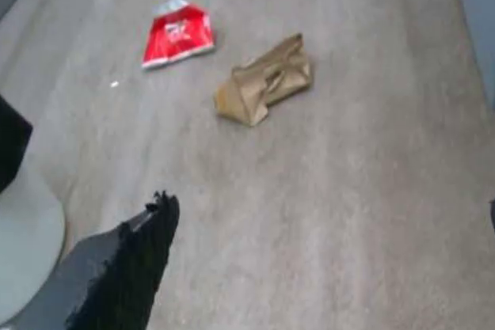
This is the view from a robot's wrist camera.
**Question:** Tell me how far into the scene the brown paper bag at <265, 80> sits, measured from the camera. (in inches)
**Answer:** 26.7 inches

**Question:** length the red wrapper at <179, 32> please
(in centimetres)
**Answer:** 14.7 centimetres

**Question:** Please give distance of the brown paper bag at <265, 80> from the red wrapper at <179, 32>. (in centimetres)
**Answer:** 25.9 centimetres

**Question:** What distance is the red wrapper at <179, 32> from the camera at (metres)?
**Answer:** 0.808 metres

